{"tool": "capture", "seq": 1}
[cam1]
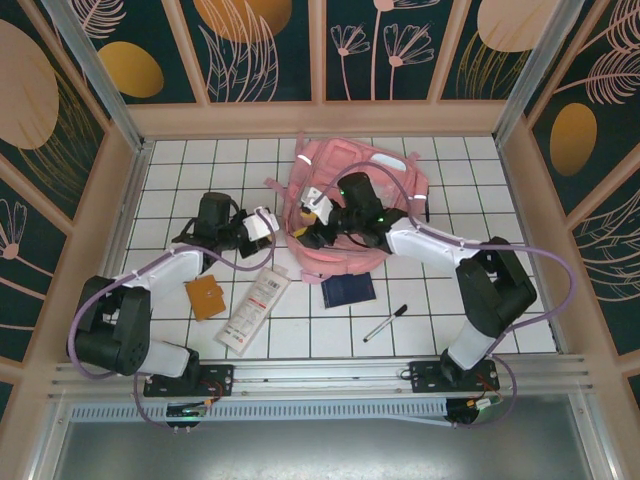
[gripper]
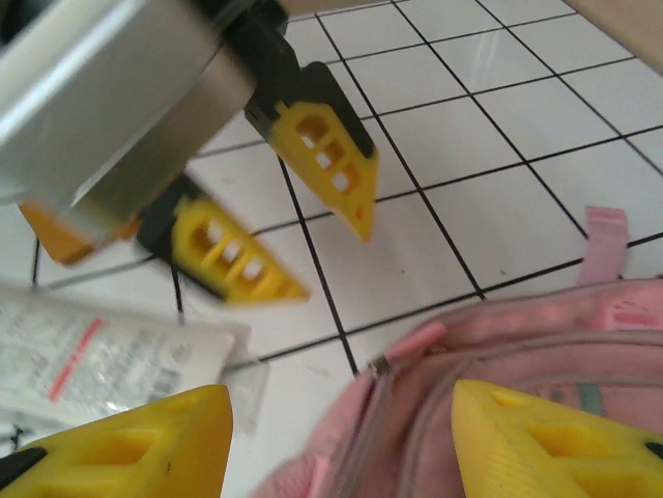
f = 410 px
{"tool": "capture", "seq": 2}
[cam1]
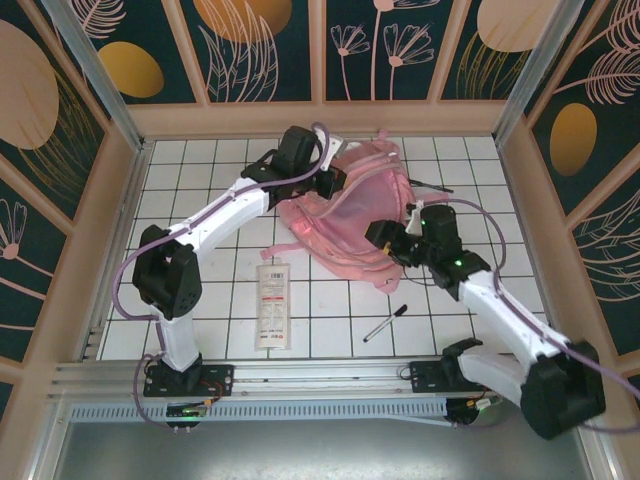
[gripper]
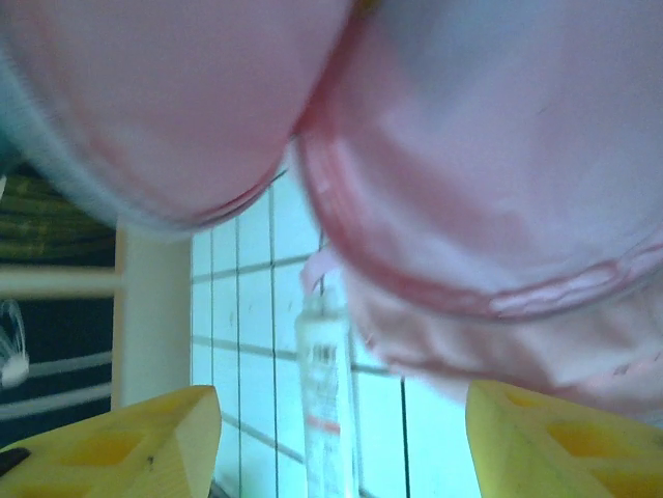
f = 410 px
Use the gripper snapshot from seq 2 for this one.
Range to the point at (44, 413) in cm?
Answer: 64.9
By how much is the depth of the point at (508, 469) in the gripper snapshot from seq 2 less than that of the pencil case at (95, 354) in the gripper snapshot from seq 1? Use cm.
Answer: 18.0
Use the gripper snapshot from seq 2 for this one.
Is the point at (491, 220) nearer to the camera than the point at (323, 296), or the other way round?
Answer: point at (491, 220)
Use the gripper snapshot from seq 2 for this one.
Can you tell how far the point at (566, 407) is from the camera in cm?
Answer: 7.4
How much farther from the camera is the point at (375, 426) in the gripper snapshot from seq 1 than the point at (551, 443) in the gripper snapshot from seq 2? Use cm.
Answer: 10.8
